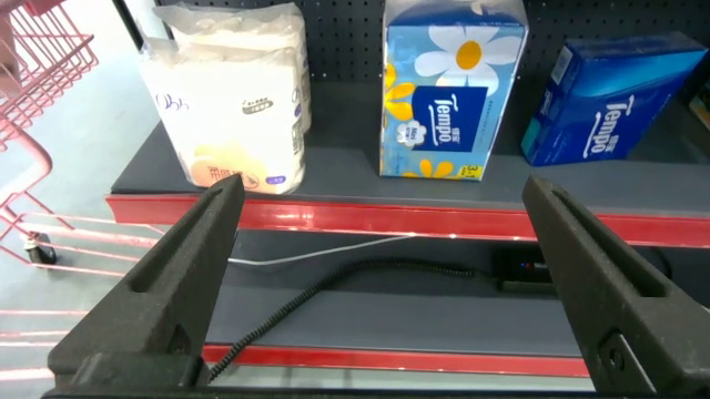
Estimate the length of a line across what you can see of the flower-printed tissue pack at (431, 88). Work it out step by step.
Physical size ≈ 13.1 cm
Edges: (384, 87), (510, 90)
Size in the image = √((510 - 384)² + (90 - 87)²) = 126 px
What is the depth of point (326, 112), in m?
0.582
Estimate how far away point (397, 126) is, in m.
0.422
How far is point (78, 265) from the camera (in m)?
0.944
